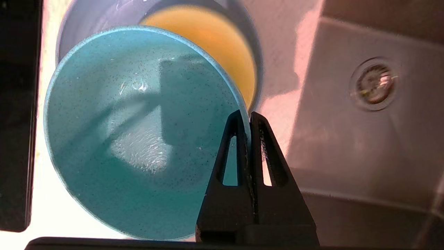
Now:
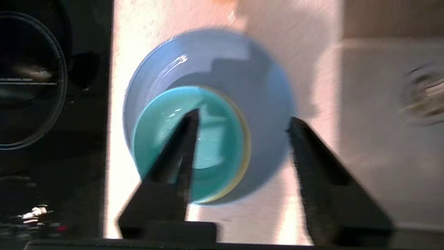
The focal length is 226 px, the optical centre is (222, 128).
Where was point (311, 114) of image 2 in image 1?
[281, 84]
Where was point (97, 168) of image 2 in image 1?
[23, 112]
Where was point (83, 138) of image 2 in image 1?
[2, 72]
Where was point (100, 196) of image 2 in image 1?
[26, 146]
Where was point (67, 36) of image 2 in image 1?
out of view
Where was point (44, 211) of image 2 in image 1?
out of view
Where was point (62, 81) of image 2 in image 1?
out of view
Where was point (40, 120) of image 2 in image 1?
out of view
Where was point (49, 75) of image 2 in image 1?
out of view
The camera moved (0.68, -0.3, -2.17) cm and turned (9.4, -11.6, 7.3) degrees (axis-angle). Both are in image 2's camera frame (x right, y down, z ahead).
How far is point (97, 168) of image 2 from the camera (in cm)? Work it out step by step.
Match in image 1: (23, 112)
Lens distortion: small
With the camera's turn undone = (23, 112) rotated by (-9.4, 11.6, -7.3) degrees = (93, 168)
Parallax in x = 93 - 97 = -4 px, too small to triangulate
Depth by eye ≈ 29.2 cm
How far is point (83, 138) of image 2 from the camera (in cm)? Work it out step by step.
Match in image 1: (2, 72)
Lens distortion: small
With the camera's turn undone = (2, 72) rotated by (-9.4, 11.6, -7.3) degrees = (78, 136)
Parallax in x = 78 - 83 = -5 px, too small to triangulate
Depth by eye ≈ 29.3 cm
